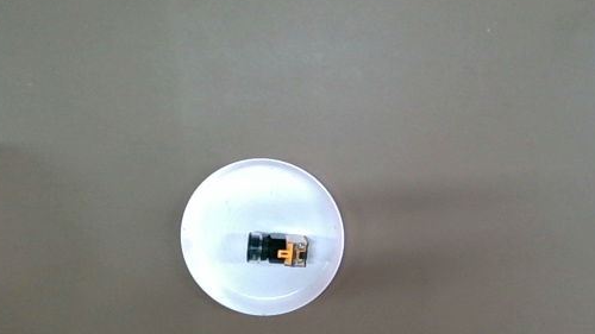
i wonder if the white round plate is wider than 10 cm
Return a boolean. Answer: True
